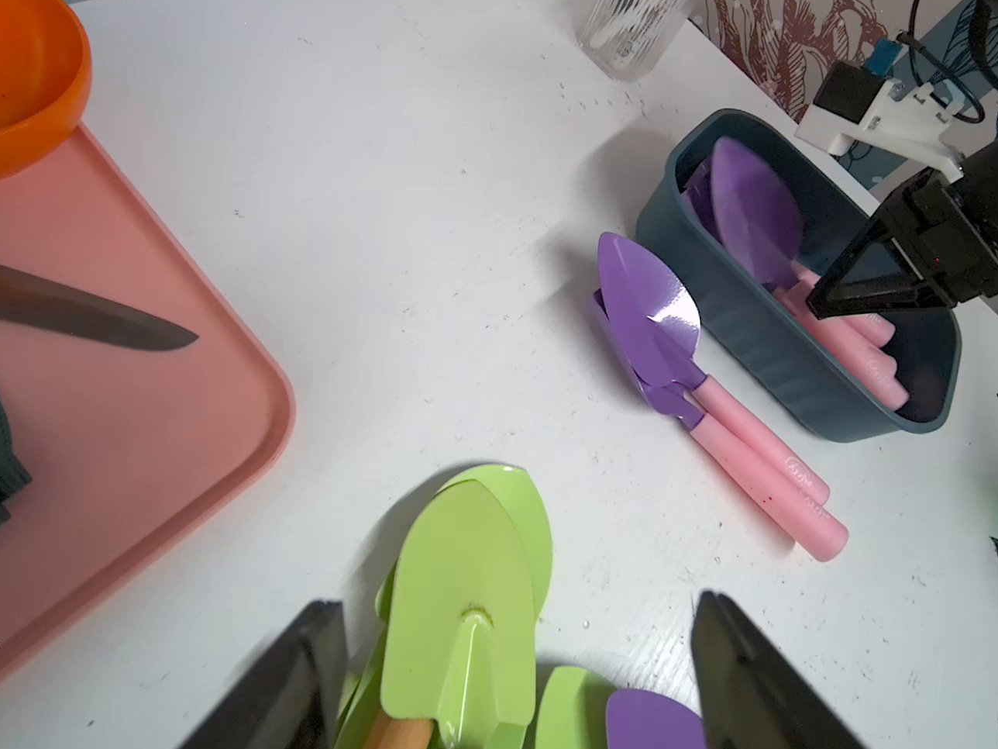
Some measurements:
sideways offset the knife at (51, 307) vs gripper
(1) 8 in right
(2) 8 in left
2
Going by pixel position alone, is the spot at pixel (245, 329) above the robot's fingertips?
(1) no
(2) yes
2
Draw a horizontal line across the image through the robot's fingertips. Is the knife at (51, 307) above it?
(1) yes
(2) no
1
